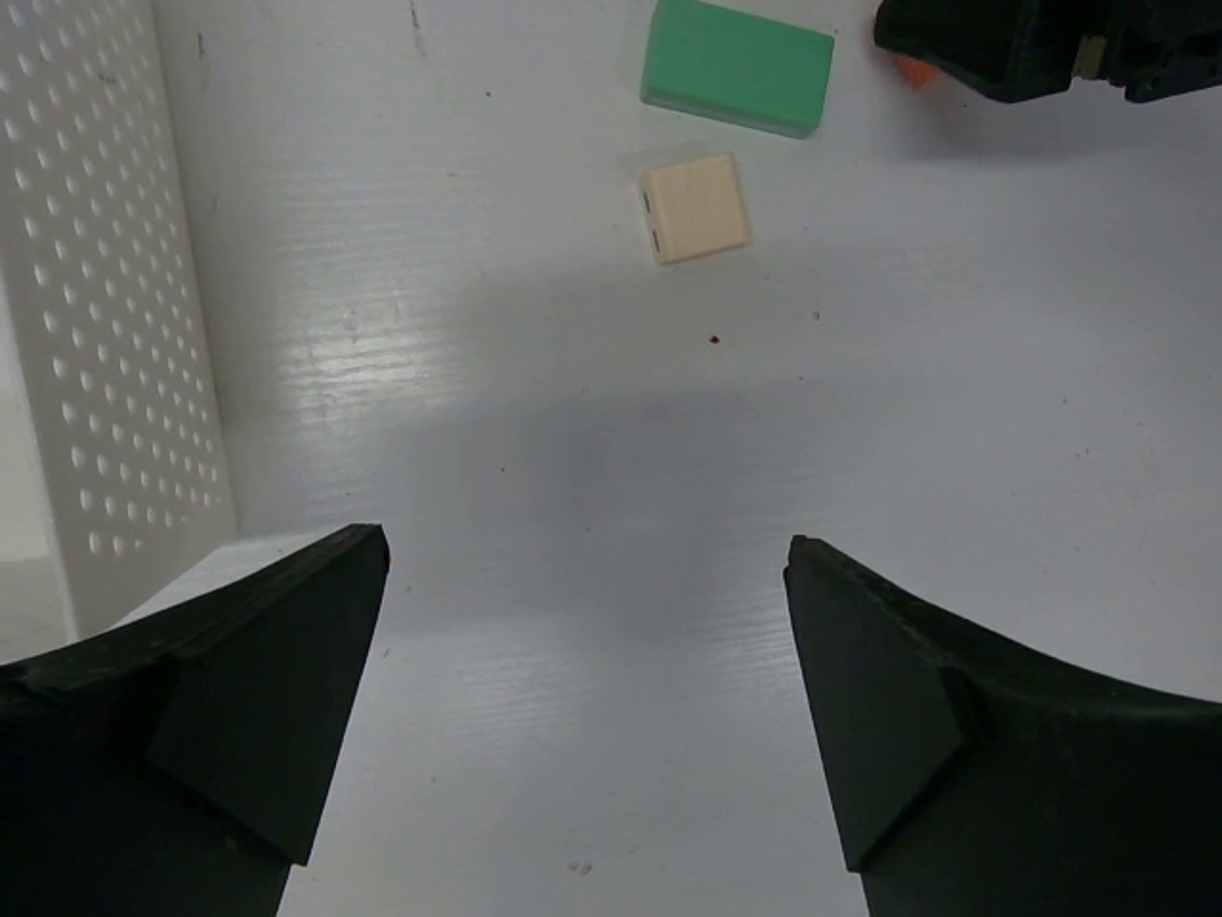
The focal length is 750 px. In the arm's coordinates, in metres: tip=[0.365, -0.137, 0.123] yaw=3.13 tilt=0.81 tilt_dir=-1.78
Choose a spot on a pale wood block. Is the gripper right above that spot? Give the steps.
Pale wood block: at (694, 199)
Where the gripper would land: (532, 483)
Gap right in the image ≈ 0.051 m
Gap up in the image ≈ 0.094 m
Image right, in the arm's axes = (cos(yaw), sin(yaw)) = (cos(3.13), sin(3.13)) = (-1.000, 0.012)
Image up, in the arm's axes = (-sin(yaw), cos(yaw)) = (-0.012, -1.000)
Move = gap right * image right + gap up * image up = 0.051 * (-1.000, 0.012) + 0.094 * (-0.012, -1.000) = (-0.052, -0.093) m
New position = tip + move = (0.365, -0.137) + (-0.052, -0.093) = (0.313, -0.230) m
Distance to move = sqrt((-0.052)^2 + (-0.093)^2) = 0.107 m
Lined up (within 0.02 m)? 0.107 >= 0.02, so no
